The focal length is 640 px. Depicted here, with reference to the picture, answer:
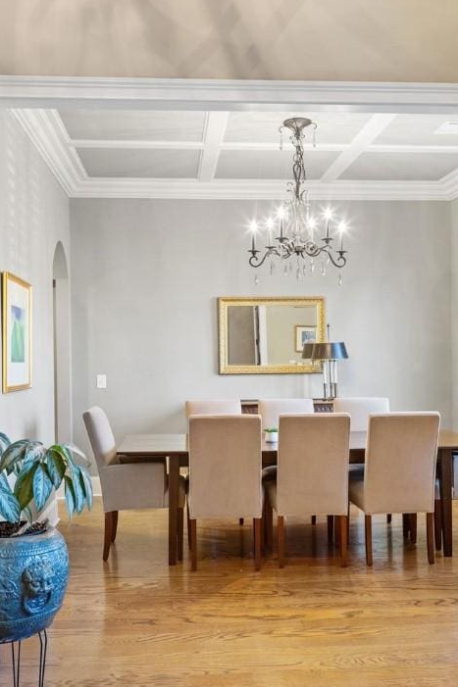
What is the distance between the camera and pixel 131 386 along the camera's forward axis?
600 cm

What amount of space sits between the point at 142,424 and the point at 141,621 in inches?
119

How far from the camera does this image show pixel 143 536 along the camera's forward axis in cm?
454

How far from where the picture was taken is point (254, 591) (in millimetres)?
3437

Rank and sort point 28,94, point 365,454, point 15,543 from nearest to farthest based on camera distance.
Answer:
point 15,543 → point 28,94 → point 365,454

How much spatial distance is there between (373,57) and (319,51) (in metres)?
0.22

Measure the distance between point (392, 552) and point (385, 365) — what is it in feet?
8.02

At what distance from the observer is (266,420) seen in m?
5.15

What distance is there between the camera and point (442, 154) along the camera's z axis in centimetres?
525

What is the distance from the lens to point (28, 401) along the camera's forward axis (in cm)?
434

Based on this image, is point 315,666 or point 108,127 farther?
point 108,127

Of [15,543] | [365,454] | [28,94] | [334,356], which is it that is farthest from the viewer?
[334,356]

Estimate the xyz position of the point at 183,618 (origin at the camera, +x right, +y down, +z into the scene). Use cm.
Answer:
(-22, 134, 308)

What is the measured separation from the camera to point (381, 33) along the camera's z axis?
260 cm

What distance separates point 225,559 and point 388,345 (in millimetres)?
3041

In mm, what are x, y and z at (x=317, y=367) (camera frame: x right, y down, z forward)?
(845, 226, 6112)

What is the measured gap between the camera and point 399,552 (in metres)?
4.09

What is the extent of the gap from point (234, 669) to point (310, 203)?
4519mm

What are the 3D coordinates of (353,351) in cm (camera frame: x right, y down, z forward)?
(121, 8, 618)

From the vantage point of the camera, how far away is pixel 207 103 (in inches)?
102

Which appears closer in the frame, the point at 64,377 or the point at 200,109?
the point at 200,109

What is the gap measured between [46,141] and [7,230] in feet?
3.61

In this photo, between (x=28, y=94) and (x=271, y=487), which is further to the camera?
(x=271, y=487)
